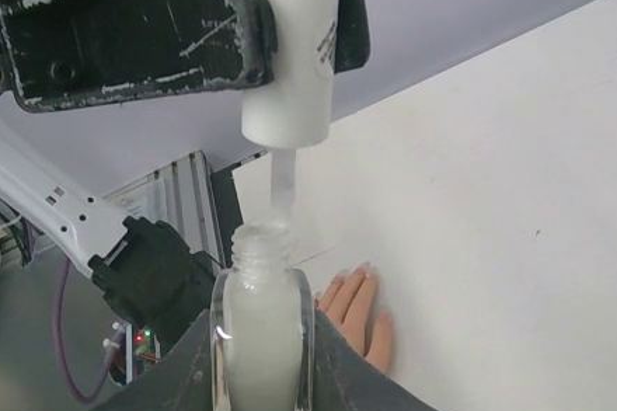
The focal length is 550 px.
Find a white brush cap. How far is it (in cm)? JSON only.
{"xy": [285, 111], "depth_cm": 9.4}
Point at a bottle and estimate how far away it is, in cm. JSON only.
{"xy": [262, 307], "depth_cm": 11.1}
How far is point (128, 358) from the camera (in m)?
0.607
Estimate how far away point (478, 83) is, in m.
0.665
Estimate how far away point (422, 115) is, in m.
0.667
